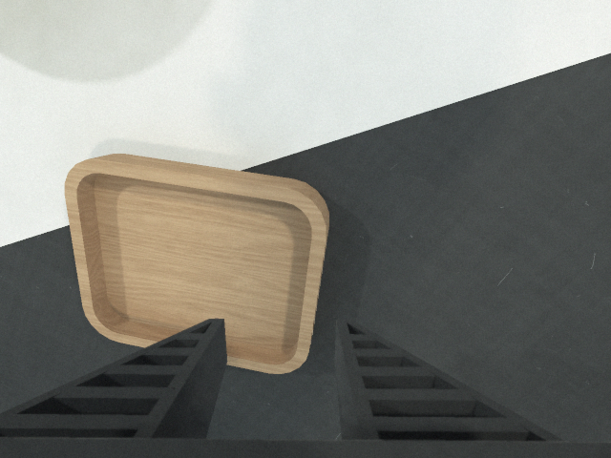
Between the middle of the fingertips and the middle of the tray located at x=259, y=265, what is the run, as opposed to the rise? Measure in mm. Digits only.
66

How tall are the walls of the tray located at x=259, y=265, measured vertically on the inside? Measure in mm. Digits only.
12

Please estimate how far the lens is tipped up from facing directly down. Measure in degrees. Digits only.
23

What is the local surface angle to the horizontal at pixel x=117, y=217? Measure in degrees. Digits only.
0

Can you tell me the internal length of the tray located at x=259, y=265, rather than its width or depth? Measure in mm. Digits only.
122

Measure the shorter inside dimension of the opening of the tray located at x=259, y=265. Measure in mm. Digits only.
98

